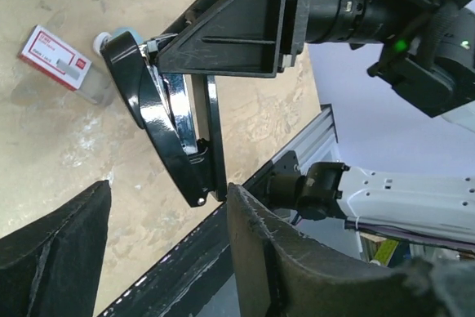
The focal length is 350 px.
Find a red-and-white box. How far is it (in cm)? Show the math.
Position in the image: (48, 54)
Endpoints: (28, 40), (85, 75)
Size in pixels = √((85 − 28)² + (75 − 40)²) = 67 px
Actual size ≈ 6.6 cm
Depth = focal length × actual size ÷ size in pixels = 350 × 6.6 ÷ 67 = 34.5 cm
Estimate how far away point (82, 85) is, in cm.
39.7
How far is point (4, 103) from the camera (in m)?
0.344
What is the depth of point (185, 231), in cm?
51.2
